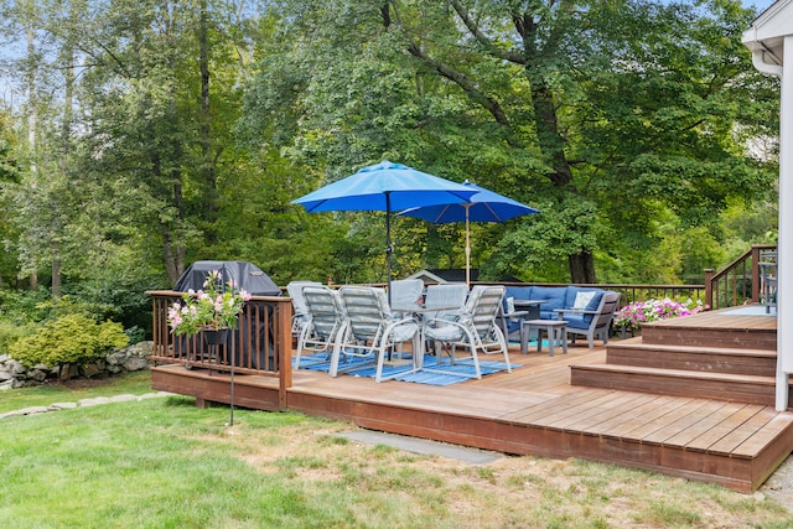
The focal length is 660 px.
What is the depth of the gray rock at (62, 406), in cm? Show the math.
Opposite edges: (47, 407), (77, 405)
Real size ≈ 38.6 cm
Apparent size = √((77 − 47)² + (407 − 405)²) = 30 px
Distance from the camera = focal length × real size / apparent size = 660 × 38.6 / 30 = 849.2 cm
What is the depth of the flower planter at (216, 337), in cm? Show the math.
Opposite edges: (202, 333), (228, 333)
Real size ≈ 20.1 cm
Apparent size = 228 − 202 = 26 px
Distance from the camera = focal length × real size / apparent size = 660 × 20.1 / 26 = 510.2 cm
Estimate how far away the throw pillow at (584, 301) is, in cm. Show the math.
Opposite edges: (572, 308), (596, 292)
Real size ≈ 36.9 cm
Apparent size = √((596 − 572)² + (308 − 292)²) = 29 px
Distance from the camera = focal length × real size / apparent size = 660 × 36.9 / 29 = 839.8 cm
